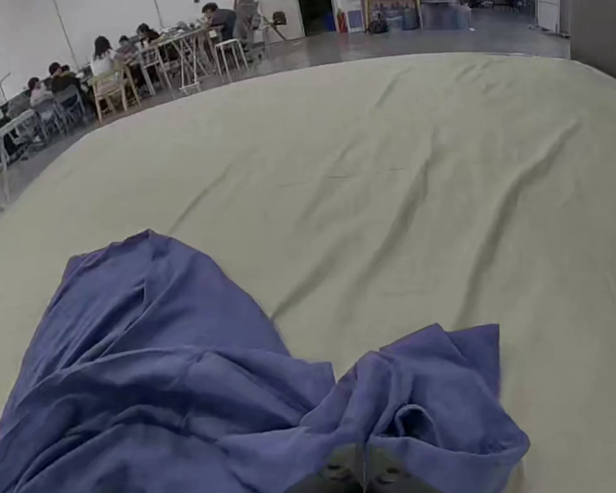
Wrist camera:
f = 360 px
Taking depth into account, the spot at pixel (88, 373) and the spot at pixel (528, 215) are 0.44m apart.
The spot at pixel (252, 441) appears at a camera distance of 0.20m.
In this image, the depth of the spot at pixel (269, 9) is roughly 6.00m.
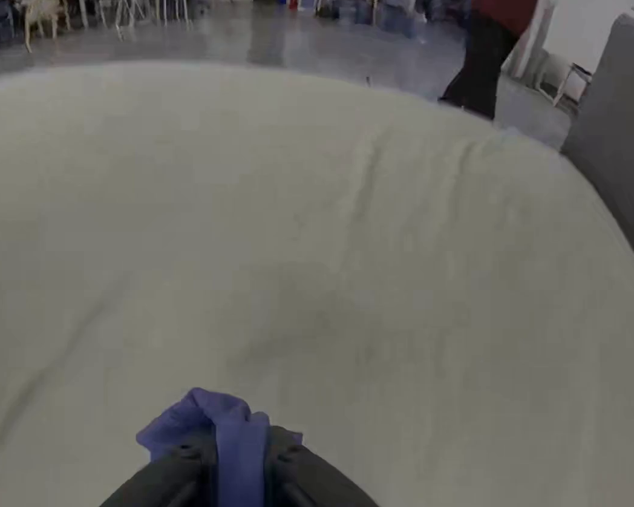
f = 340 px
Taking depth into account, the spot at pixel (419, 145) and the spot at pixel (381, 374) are 0.46m apart.
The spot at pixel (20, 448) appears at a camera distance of 0.17m.
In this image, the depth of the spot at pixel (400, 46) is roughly 4.38m.
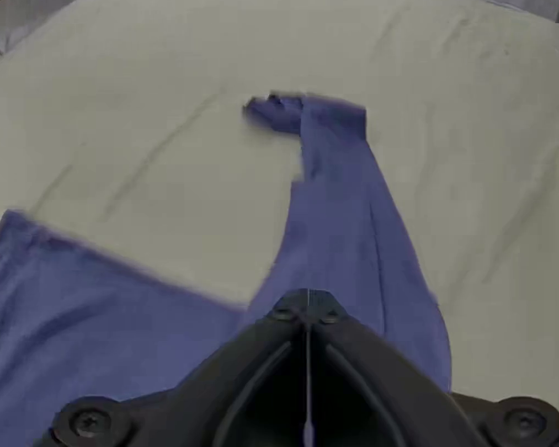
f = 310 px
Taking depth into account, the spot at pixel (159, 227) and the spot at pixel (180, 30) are 0.51m apart.
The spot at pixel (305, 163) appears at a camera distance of 0.34m.
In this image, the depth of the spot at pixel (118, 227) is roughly 0.33m.
